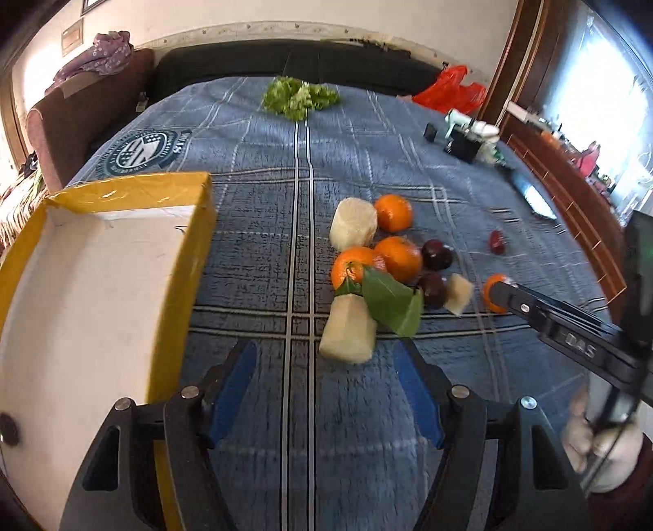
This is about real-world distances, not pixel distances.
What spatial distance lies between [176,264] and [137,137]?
33.0cm

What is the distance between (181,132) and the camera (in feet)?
0.916

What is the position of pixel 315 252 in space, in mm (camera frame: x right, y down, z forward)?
(-8, -17, 192)

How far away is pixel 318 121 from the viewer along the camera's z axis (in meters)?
0.345

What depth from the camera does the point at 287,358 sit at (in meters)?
0.143

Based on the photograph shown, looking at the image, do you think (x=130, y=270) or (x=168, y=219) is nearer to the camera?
(x=130, y=270)

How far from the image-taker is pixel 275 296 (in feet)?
0.543

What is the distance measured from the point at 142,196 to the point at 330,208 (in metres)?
0.176

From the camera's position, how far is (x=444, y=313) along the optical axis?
0.178m

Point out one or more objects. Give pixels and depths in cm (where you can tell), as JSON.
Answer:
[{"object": "yellow box", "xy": [102, 266]}, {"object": "green leaf", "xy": [392, 302], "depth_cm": 14.0}, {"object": "blue checked cloth", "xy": [265, 253], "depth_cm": 18.4}, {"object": "red plastic bag", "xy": [449, 88], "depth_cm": 78.5}]

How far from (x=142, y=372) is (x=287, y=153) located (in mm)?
256

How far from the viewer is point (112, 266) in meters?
0.149

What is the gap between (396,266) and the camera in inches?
6.56

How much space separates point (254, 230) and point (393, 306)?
0.123 m

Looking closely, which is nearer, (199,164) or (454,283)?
(454,283)

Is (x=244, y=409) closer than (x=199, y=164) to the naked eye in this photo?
Yes

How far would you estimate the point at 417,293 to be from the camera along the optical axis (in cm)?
14.0

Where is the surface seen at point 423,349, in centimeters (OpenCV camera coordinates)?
(6.8, 5.2, 15.8)
